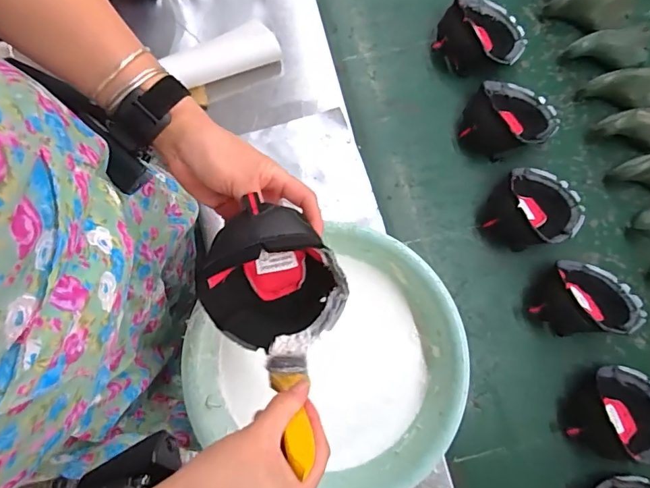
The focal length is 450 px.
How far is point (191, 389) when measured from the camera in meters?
0.482

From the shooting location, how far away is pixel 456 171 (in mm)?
684

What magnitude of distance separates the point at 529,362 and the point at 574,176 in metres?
0.284

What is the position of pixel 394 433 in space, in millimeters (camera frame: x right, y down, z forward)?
(83, 225, 541)

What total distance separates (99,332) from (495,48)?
2.255 feet

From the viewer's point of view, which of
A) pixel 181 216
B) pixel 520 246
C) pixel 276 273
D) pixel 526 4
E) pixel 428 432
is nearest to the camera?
pixel 276 273

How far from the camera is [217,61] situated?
64.8 cm

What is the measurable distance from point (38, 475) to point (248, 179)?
32.2 centimetres

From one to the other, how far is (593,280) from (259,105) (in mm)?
546

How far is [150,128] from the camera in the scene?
0.360 meters

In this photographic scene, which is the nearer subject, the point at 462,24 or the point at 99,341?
the point at 99,341

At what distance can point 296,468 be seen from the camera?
29.4 centimetres

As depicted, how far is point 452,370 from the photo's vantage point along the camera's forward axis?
510 mm

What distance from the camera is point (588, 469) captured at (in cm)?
61.8

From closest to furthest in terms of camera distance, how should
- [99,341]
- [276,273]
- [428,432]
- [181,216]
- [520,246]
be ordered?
[99,341] < [276,273] < [428,432] < [181,216] < [520,246]

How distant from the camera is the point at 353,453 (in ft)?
1.762

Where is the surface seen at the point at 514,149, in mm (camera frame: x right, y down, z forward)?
(286, -143, 694)

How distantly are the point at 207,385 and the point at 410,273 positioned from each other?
266 millimetres

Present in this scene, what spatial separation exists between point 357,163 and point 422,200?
11.2cm

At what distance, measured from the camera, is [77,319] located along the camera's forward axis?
0.841ft

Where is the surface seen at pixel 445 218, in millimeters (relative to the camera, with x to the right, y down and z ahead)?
(176, -37, 671)

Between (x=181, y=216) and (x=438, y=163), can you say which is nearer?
(x=181, y=216)

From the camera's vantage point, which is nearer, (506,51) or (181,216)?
(181,216)
